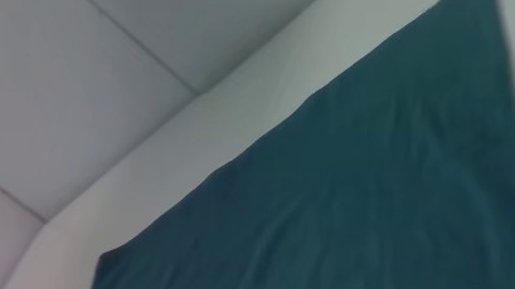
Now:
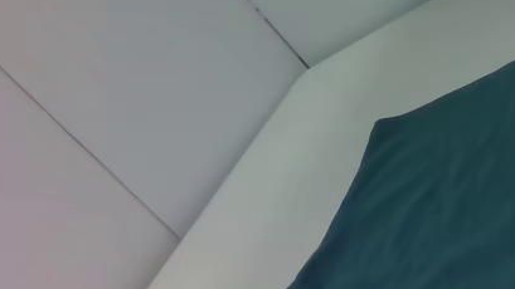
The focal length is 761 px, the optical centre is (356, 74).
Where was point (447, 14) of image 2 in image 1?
[168, 141]
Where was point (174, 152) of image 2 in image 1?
out of view
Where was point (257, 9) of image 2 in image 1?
out of view
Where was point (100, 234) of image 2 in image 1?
out of view
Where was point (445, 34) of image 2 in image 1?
[165, 160]
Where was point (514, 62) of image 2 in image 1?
[215, 172]
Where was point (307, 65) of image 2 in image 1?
[45, 220]
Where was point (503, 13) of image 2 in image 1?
[210, 131]
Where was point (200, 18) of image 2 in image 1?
out of view
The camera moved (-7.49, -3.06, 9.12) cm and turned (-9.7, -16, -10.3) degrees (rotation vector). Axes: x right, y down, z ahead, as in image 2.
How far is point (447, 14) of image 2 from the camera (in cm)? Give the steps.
In image 1: (168, 141)
Lens distortion: small
With the camera's turn undone = (168, 141) rotated by (9.7, 16, 10.3) degrees = (386, -3)
Shift in x = 386 - 447 = -61 px
Pixels from centre = 386 - 356 = 30 px
Depth = (focal length × move right - pixels from centre × move ahead) / shift = (761 × (-7.49) - 30 × 9.12) / (-61) = (-5699.89 - 273.6) / (-61) = -5973.49 / (-61) = 97.9 cm
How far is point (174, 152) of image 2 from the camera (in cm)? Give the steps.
In image 1: out of view, so can't triangulate
Estimated depth ≈ 109.1 cm
